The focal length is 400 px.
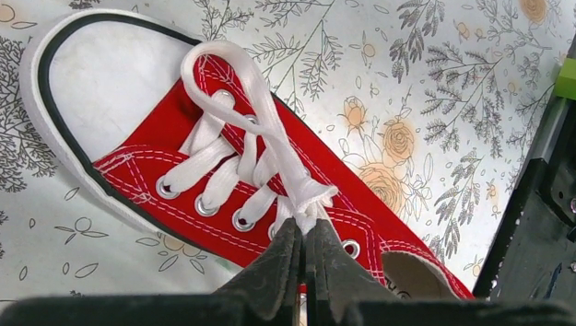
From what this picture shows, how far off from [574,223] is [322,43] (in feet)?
0.890

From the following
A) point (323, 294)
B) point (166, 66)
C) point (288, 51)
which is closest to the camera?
point (323, 294)

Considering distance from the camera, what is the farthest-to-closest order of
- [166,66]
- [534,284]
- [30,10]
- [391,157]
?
[534,284], [391,157], [30,10], [166,66]

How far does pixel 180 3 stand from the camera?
22.0 cm

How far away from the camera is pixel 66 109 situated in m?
0.151

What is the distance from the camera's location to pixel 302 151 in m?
0.186

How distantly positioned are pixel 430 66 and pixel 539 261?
0.605ft

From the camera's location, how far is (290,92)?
0.240 m

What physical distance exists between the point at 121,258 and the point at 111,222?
17mm

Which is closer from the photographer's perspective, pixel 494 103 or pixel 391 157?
pixel 391 157

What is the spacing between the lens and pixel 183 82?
171 millimetres

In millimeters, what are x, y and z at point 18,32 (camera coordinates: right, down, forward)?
(-121, -58, 188)

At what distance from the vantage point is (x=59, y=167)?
186 millimetres

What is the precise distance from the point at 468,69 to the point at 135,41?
0.252 meters

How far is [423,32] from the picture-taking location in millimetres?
293

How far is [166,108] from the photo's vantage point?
167 millimetres

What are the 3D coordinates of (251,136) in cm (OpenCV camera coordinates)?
(-1.5, -1.1, 17.3)

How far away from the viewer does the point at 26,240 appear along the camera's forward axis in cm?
17.7

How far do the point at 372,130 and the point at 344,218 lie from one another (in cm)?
10.8

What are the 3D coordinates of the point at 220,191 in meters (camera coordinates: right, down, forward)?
(-0.026, 0.011, 0.160)

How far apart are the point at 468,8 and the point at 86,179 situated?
0.308 meters

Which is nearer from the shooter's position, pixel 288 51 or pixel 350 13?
pixel 288 51

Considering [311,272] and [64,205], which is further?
[64,205]
